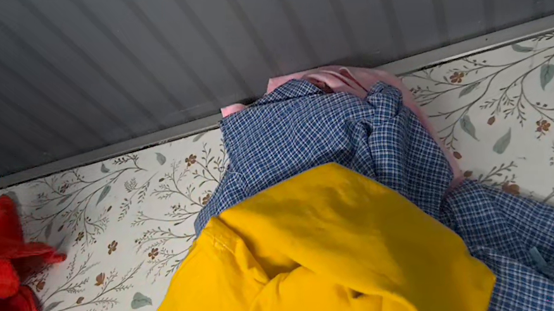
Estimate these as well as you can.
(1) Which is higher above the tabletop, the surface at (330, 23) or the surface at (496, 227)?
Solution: surface at (330, 23)
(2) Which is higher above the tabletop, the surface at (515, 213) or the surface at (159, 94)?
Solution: surface at (159, 94)
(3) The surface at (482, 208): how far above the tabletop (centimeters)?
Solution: 3.3
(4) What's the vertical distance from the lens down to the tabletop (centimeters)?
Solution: 40.5
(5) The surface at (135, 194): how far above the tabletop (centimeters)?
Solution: 0.0
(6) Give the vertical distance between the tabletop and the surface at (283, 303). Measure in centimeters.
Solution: 12.8
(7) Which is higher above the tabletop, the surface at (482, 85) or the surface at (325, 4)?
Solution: surface at (325, 4)
